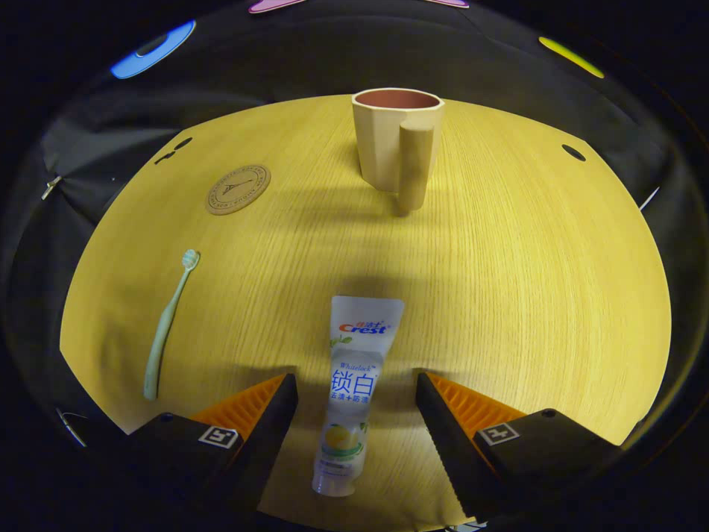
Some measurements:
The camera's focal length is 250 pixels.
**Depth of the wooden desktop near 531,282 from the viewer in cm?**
16.3

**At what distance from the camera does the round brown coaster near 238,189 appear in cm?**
25.1

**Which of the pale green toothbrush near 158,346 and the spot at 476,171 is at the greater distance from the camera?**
spot at 476,171

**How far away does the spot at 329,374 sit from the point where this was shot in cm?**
14.8

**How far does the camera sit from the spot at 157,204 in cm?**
27.9

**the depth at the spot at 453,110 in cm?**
32.3

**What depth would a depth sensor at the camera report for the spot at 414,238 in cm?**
19.4

